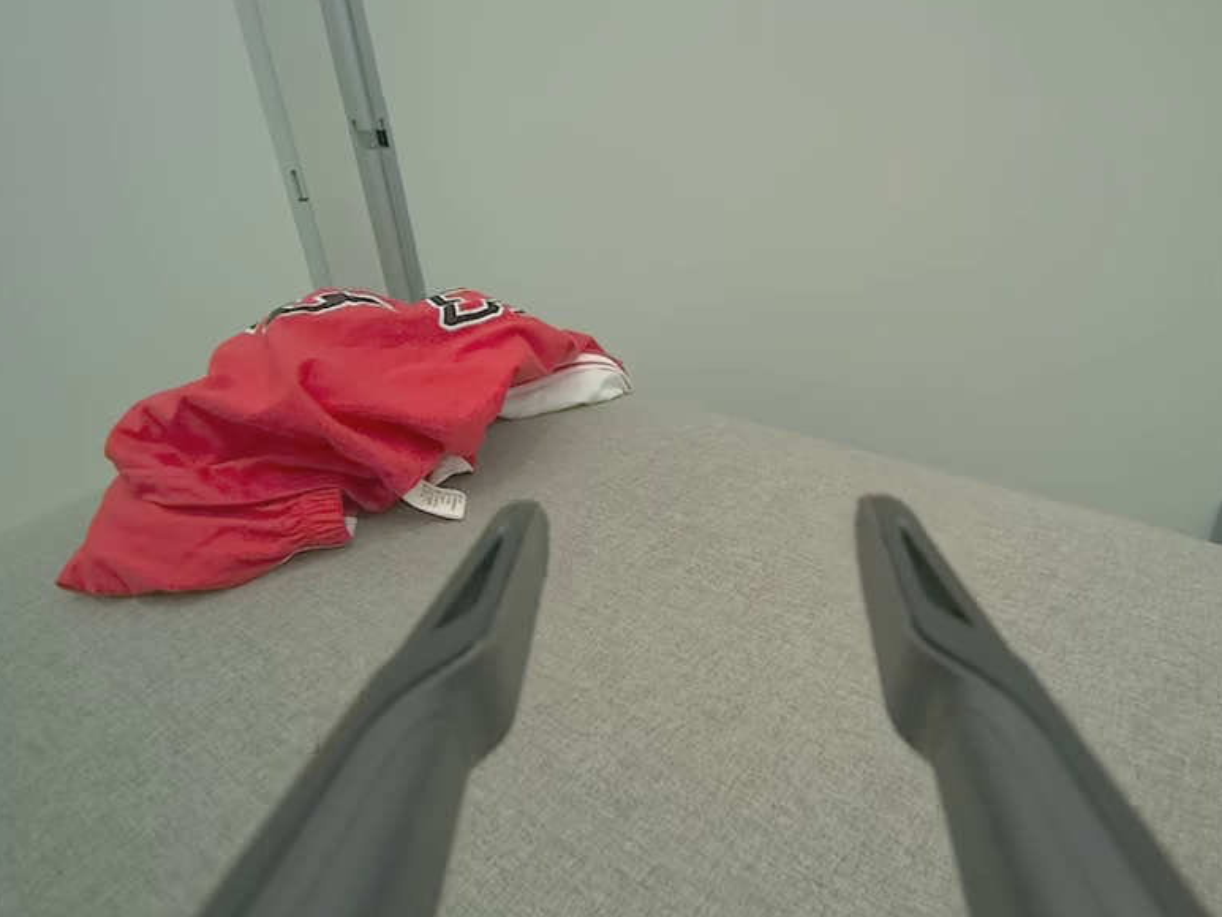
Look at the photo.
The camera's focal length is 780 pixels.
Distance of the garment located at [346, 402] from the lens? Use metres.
0.344 m
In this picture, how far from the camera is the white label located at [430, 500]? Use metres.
0.372 m
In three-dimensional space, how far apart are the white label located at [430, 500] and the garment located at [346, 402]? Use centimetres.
6.0 cm
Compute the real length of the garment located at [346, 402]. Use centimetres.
23.9 cm
